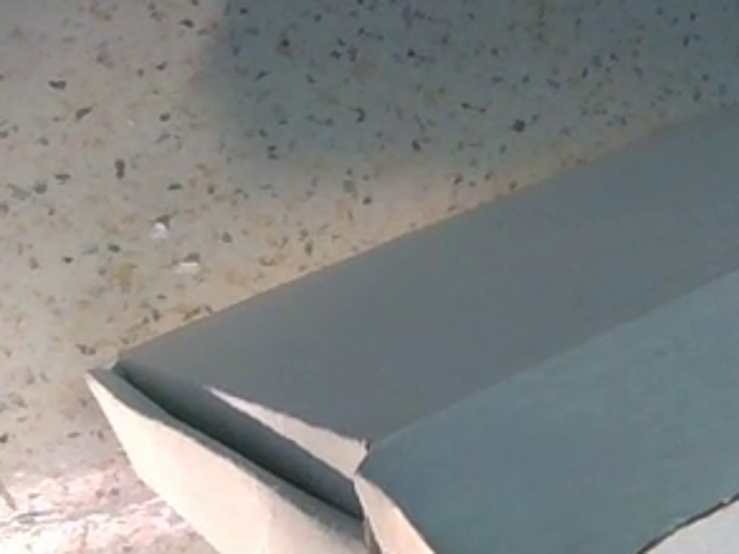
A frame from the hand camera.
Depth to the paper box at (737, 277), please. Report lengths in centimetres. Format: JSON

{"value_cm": 11.8}

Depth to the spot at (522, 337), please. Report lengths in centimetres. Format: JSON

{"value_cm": 12.0}

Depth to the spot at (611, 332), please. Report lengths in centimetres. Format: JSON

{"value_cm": 11.2}

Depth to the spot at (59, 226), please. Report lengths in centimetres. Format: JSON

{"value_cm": 22.2}

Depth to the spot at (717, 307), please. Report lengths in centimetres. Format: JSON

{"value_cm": 11.4}

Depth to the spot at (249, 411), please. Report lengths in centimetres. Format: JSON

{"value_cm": 13.7}

